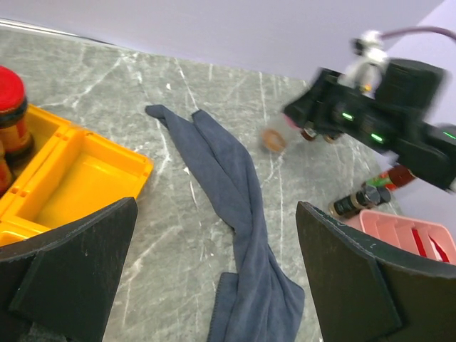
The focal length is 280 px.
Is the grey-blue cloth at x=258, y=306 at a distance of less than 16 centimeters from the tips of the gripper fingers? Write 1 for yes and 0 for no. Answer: 0
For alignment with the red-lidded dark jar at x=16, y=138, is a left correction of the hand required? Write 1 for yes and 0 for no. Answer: 1
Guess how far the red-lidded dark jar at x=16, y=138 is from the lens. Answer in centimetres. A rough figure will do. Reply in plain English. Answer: Measured from the camera, the red-lidded dark jar at x=16, y=138 is 35 centimeters away.
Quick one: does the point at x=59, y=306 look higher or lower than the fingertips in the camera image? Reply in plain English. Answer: In the camera image, the point at x=59, y=306 appears lower than the fingertips.
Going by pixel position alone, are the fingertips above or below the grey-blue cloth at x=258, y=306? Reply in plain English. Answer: In the picture, the fingertips are above the grey-blue cloth at x=258, y=306.
